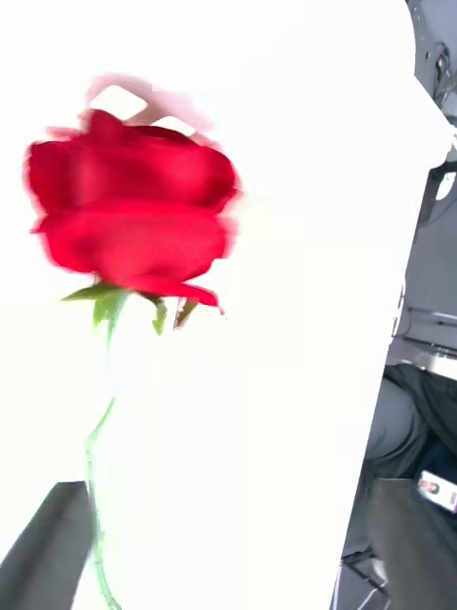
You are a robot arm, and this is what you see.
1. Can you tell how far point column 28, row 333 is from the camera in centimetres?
16.7 cm.
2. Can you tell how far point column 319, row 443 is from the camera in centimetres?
18.1 cm.
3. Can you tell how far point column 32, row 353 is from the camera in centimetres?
16.9 cm.
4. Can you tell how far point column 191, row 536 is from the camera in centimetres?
22.3 cm.
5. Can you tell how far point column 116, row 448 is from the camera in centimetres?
20.2 cm.
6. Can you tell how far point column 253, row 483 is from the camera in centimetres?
20.1 cm.
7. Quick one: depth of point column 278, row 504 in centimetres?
19.1 cm.
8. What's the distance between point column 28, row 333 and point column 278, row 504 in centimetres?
14.9 cm.
